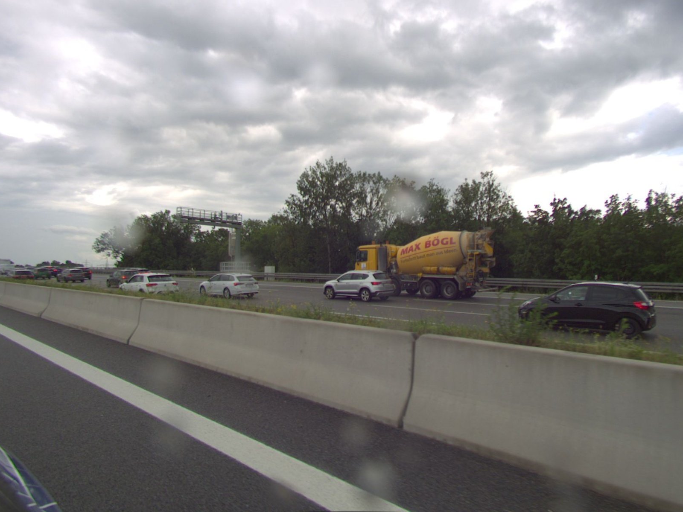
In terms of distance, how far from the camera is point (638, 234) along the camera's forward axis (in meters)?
49.8

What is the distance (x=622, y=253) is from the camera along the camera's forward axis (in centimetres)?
4941

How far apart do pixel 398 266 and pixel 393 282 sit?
4.23m

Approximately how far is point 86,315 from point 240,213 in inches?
1830

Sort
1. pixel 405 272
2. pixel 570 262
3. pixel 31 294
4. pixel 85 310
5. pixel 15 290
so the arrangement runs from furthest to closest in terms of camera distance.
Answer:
pixel 570 262 > pixel 405 272 > pixel 15 290 > pixel 31 294 > pixel 85 310

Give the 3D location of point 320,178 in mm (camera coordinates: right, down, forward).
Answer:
(-3569, -13088, 73757)

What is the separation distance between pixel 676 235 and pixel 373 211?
131 feet

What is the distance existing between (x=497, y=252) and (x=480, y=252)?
0.86 meters

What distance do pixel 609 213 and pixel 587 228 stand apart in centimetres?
488

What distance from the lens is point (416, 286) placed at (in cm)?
2438

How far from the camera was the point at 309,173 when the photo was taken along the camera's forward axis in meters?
73.1

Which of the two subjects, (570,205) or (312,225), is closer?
(570,205)

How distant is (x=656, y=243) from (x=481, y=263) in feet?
122

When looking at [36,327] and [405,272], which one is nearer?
[36,327]

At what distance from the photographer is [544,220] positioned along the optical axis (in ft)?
194

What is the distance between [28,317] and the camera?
39.0 ft

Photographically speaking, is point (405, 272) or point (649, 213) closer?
point (405, 272)

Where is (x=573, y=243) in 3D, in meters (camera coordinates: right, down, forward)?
(29.10, -1.54, 52.51)

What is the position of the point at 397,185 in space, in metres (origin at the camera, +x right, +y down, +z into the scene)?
(9.36, -11.49, 70.88)

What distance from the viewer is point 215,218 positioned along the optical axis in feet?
172

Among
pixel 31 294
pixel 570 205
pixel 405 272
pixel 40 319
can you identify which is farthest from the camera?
pixel 570 205

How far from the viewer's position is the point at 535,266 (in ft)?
199

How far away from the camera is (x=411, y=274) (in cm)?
2558
